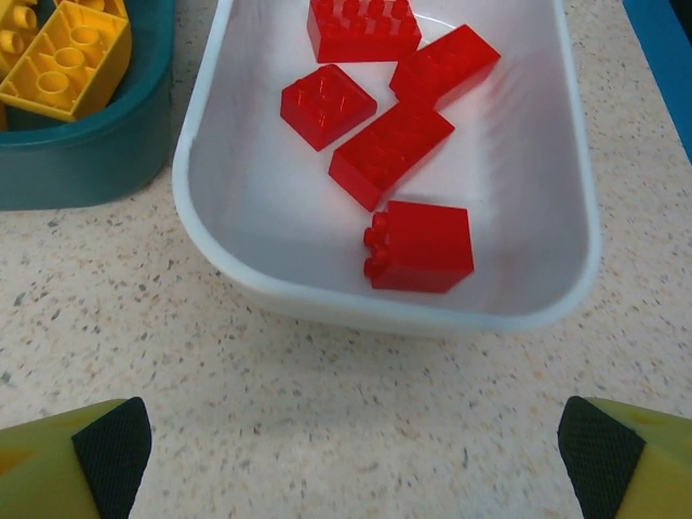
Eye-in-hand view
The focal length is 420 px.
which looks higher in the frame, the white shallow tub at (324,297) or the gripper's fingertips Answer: The white shallow tub at (324,297) is higher in the frame.
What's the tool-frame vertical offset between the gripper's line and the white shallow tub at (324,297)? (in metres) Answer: Aligning the fingers with the white shallow tub at (324,297), as seen in the wrist camera, takes a vertical move of 0.004 m up.
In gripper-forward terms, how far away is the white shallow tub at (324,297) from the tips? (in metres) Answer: Depth-wise, along the approach, the white shallow tub at (324,297) lies in front of the fingers by 0.047 m.
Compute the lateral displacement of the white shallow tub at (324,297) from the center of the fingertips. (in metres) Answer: The arm's lateral step to align the jaws with the white shallow tub at (324,297) is 0.009 m to the left.
